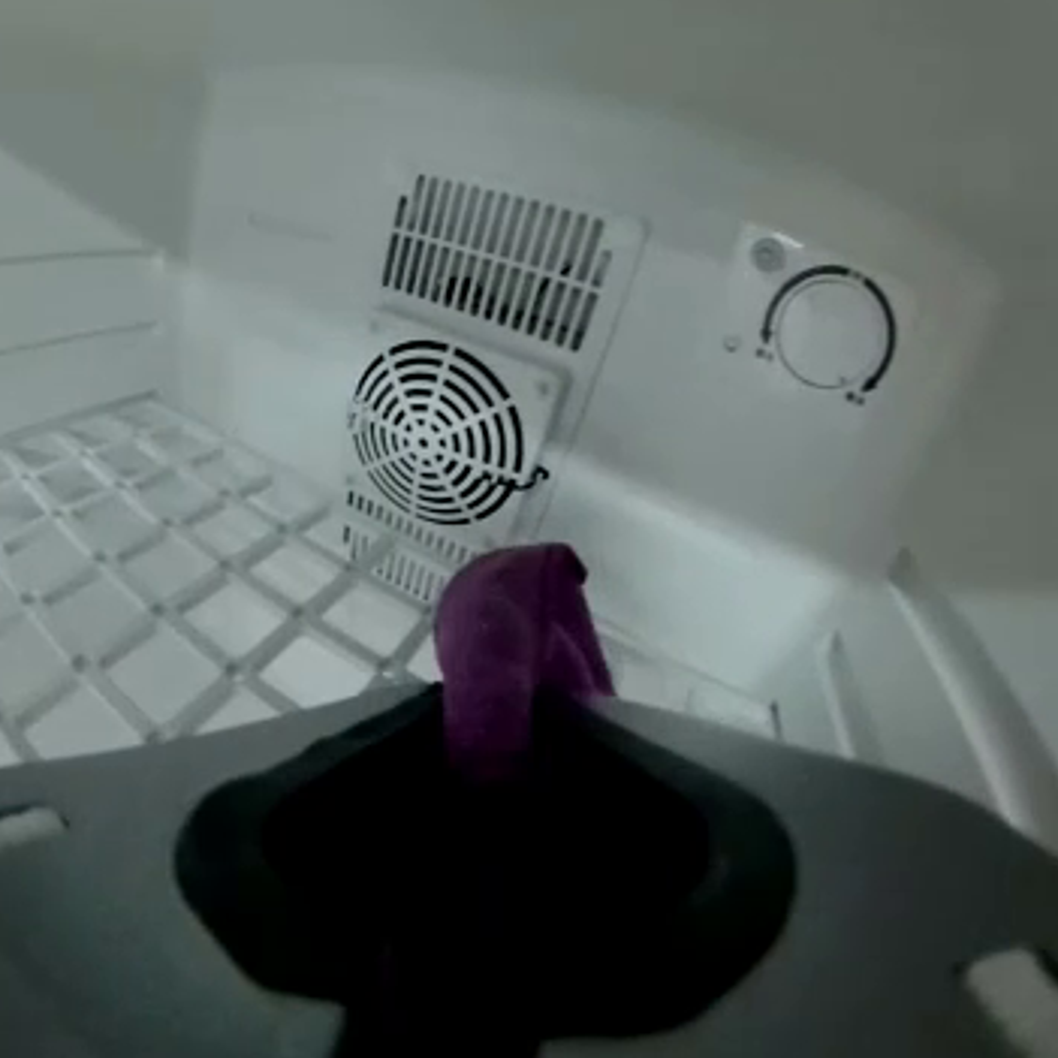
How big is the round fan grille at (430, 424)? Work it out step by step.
Physical size ~ 7.7 cm
Endpoints: (377, 354), (498, 512)
Apparent size = sqrt((498 - 377)**2 + (512 - 354)**2) = 199 px
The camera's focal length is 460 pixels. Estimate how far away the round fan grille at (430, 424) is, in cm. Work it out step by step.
Distance from the camera = focal length * physical size / apparent size = 460 * 7.7 / 199 = 17.8 cm
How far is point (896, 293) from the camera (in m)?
0.099
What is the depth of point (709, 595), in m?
0.153
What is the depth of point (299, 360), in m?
0.188
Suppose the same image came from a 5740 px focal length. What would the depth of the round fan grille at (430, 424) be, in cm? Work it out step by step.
Distance from the camera = focal length * physical size / apparent size = 5740 * 7.7 / 199 = 222.1 cm
